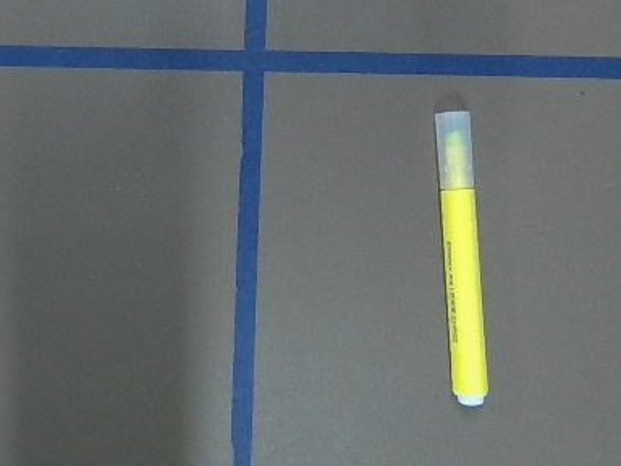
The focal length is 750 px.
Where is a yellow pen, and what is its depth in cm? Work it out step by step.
Pixel: (468, 355)
Opposite edges: (451, 112), (471, 405)
Size in the image = √((471 − 451)² + (405 − 112)²) = 294 px
Physical size ≈ 13.3 cm
Distance = focal length × physical size ÷ size in the image = 750 × 13.3 ÷ 294 = 33.9 cm
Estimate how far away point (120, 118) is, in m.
0.36
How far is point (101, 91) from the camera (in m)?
0.36
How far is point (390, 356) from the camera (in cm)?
35.2
